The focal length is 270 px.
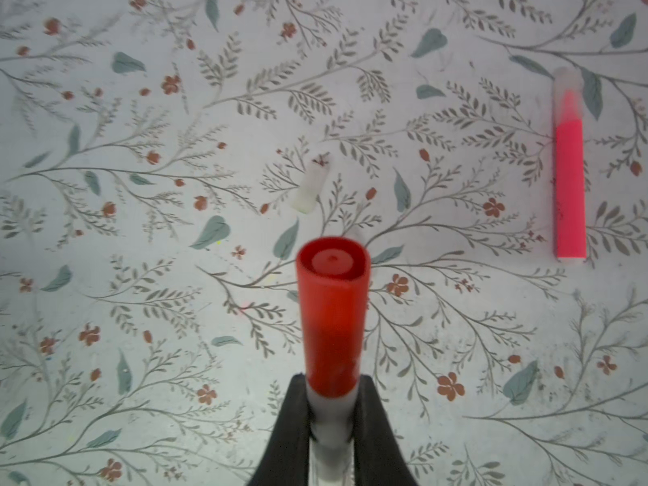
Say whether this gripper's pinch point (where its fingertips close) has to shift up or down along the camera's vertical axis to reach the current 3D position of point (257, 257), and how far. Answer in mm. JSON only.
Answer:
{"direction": "up", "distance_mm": 38}

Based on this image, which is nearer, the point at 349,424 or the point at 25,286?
the point at 349,424

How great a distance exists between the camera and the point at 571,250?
0.18 metres

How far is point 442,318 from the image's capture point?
0.20m

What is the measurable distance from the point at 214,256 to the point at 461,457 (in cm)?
22.7

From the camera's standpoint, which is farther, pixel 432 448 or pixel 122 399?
pixel 122 399

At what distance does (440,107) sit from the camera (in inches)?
8.22

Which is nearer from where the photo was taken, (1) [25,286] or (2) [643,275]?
(2) [643,275]

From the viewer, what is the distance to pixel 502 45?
0.21 metres

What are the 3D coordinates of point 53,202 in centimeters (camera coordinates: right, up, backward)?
(-22.5, 3.2, -23.4)

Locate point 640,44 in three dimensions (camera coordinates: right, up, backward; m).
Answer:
(0.246, 0.144, -0.198)

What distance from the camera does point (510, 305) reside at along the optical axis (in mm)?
194

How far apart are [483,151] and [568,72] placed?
0.292 feet

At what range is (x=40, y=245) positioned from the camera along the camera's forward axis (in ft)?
0.76

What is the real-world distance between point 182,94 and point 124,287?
155mm

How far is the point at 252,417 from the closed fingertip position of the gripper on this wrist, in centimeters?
14.3

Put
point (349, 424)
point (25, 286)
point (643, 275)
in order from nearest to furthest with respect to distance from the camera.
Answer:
point (349, 424) → point (643, 275) → point (25, 286)

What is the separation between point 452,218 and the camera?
20.2 centimetres

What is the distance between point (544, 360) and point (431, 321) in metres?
0.08

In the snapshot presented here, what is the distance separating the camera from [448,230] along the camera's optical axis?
202mm

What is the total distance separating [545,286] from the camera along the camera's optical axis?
0.19 metres

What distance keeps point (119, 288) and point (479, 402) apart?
0.28 meters

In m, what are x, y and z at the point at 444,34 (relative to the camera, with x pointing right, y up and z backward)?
(0.098, 0.159, -0.213)

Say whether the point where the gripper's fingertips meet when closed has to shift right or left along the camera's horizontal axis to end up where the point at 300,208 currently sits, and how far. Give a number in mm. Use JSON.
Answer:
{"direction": "left", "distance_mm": 20}

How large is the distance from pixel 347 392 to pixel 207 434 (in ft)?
0.62

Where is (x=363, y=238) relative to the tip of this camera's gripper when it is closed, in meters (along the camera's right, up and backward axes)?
(0.028, 0.052, -0.112)

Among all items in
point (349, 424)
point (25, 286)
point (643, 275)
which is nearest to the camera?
point (349, 424)
